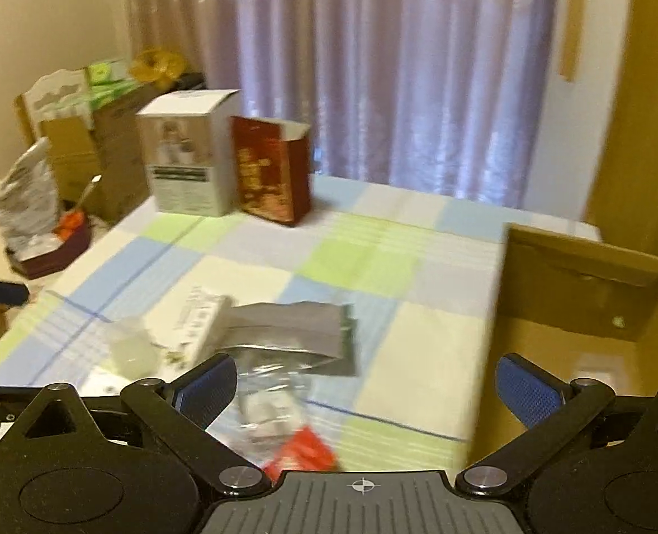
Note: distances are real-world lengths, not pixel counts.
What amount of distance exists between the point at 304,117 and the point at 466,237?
107.7cm

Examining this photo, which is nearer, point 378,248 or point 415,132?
point 378,248

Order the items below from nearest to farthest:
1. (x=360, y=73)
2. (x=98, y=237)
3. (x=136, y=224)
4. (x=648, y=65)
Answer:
(x=648, y=65) → (x=136, y=224) → (x=98, y=237) → (x=360, y=73)

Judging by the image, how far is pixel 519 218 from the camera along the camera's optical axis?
0.618 meters

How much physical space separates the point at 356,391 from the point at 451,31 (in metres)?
1.232

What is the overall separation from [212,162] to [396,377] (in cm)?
39.6

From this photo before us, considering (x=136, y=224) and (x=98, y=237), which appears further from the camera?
(x=98, y=237)

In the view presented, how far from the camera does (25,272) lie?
92.5 cm

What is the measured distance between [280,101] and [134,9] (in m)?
0.848

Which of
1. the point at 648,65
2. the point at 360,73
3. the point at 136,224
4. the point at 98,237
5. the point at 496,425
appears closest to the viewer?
the point at 496,425

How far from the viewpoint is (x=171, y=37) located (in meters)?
1.487

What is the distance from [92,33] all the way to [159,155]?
1.377 meters

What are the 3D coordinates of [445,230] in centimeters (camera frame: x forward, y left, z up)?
(60.0, -17.1, 5.3)

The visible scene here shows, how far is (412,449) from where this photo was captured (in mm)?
340

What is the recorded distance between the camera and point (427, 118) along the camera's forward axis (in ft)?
4.562

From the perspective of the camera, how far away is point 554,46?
0.976 meters

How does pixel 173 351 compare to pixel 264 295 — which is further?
pixel 264 295

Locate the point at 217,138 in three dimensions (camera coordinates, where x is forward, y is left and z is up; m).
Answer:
(0.568, 0.161, 0.183)

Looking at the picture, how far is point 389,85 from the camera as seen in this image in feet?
4.467

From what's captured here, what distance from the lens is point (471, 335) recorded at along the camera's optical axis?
443mm

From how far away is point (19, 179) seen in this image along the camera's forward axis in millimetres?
922

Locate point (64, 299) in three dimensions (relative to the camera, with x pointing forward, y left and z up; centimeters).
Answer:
(49.8, 36.9, -4.7)

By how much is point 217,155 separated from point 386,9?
0.986 meters
